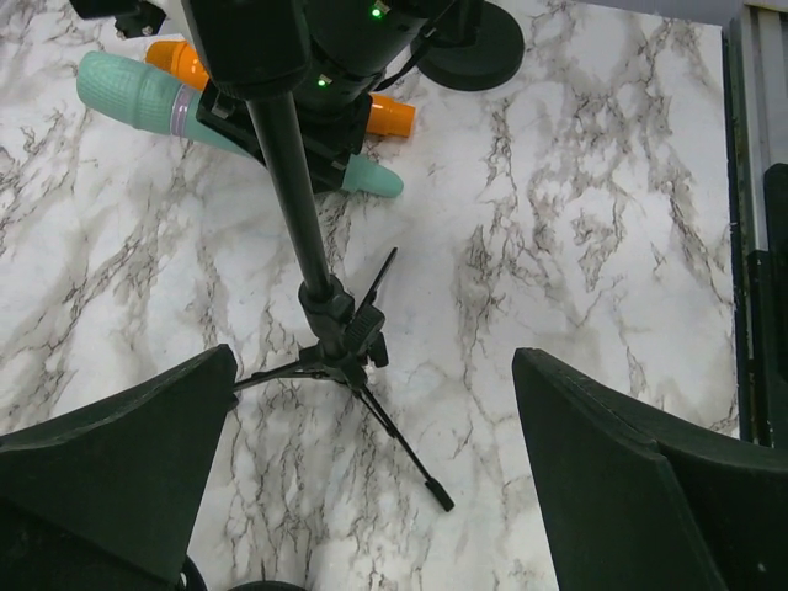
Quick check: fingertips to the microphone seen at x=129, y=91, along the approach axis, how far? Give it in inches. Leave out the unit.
9.2
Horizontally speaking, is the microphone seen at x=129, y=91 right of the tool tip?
No.
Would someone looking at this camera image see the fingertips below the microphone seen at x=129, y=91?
Yes.
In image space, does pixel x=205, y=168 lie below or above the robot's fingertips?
Above.
